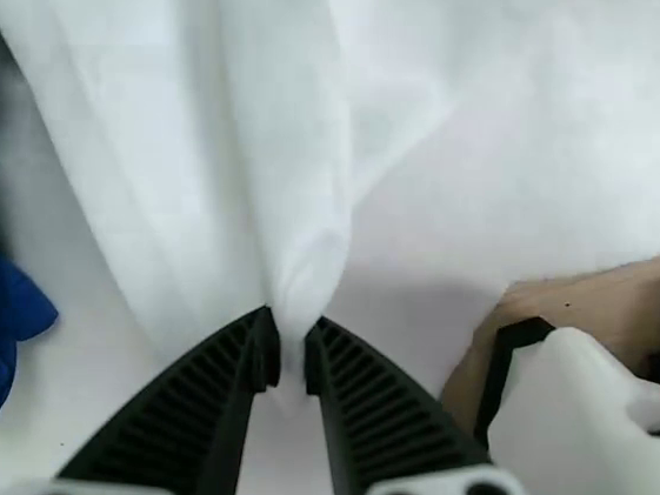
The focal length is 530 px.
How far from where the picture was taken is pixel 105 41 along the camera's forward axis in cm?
14.3

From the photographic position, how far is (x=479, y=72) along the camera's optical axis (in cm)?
14.6

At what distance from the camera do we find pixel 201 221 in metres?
0.163

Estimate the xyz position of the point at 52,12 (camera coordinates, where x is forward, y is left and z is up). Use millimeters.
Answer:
(140, 74, 62)

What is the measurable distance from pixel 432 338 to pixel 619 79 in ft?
0.300

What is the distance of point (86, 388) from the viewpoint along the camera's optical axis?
206 mm

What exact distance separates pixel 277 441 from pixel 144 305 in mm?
73

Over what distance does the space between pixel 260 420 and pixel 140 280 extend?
0.070 meters

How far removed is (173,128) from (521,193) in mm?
102

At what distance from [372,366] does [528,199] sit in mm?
76

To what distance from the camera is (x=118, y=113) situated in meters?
0.150

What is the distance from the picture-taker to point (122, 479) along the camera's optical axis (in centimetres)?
8.0

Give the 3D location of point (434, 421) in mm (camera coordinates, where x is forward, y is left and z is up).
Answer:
(94, -18, -31)

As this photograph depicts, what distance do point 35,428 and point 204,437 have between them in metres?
0.168

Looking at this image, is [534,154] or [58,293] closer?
[534,154]

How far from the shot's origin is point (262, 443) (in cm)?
20.2

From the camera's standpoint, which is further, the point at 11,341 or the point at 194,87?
the point at 11,341

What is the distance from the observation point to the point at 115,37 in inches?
5.64

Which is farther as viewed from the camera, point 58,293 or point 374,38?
point 58,293

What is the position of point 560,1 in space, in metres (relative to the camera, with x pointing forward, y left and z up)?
(0.137, -0.058, 0.062)

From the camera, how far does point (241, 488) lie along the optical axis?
212 mm
